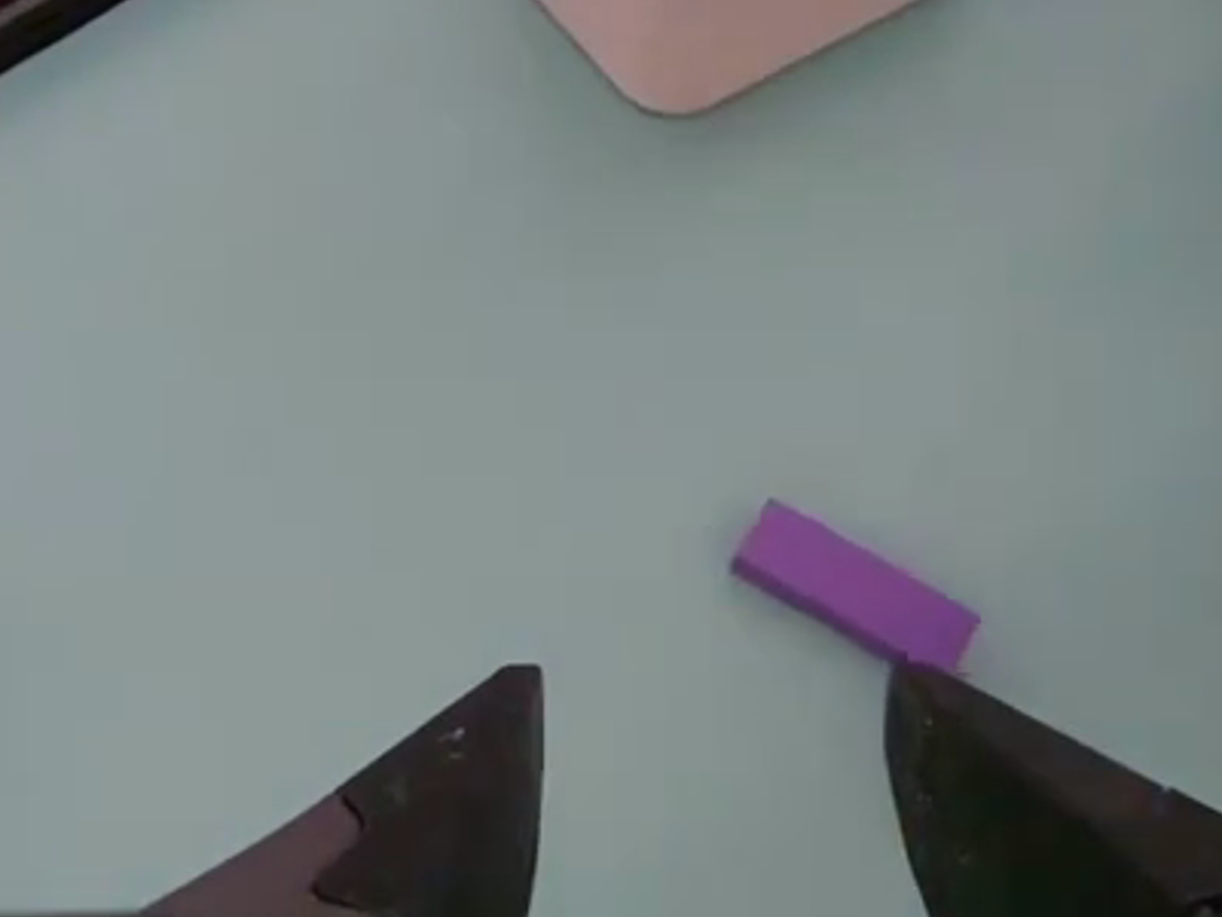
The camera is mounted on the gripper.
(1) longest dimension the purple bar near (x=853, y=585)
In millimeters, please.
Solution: Approximately 76 mm.
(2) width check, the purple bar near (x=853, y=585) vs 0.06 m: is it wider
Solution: No
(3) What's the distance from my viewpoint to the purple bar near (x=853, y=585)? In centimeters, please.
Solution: It's 30.9 cm away.
